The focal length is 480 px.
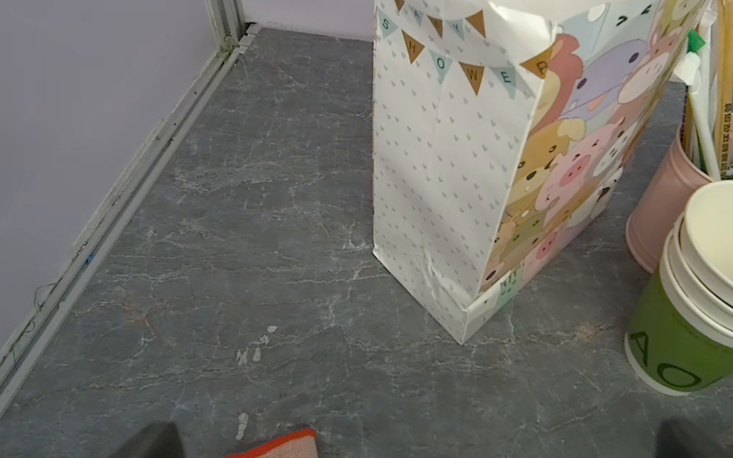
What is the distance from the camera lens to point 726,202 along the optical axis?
0.29 metres

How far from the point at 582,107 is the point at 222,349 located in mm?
310

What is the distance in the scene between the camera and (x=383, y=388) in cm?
37.1

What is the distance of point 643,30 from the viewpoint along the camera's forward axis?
0.20 m

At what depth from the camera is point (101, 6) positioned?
479mm

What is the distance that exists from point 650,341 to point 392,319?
0.19 m

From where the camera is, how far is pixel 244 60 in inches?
24.43

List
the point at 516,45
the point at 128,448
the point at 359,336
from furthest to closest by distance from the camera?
the point at 359,336 > the point at 516,45 > the point at 128,448

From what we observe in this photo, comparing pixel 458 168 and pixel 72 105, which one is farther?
pixel 72 105

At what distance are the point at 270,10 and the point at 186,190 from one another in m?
0.32

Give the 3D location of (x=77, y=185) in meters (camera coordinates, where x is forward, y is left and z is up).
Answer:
(0.496, 0.283, 0.043)

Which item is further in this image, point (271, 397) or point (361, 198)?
point (361, 198)

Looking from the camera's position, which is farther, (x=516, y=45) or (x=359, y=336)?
(x=359, y=336)

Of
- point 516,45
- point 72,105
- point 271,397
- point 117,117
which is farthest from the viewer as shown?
point 117,117

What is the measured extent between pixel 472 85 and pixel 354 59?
42.2 cm

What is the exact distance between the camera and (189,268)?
0.44m

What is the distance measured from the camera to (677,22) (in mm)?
220

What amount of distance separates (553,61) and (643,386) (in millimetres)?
286

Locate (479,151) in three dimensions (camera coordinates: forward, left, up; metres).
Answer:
(0.246, -0.060, 0.039)

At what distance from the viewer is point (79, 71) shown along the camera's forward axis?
1.541 ft

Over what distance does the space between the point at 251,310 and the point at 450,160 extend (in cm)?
22.4

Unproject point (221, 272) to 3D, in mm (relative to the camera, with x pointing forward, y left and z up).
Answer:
(434, 123, -33)

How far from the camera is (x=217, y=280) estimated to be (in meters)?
0.43
